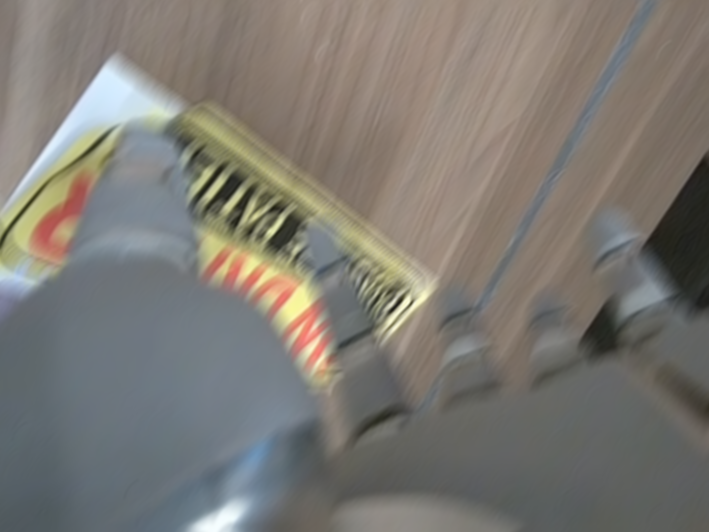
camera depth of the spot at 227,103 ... 248 mm
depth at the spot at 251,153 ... 269 mm
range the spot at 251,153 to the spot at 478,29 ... 145 mm
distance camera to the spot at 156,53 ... 221 mm
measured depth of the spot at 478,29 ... 299 mm
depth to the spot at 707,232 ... 553 mm
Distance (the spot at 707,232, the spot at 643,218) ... 71 mm
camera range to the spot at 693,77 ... 455 mm
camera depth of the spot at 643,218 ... 562 mm
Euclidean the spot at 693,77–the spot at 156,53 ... 457 mm
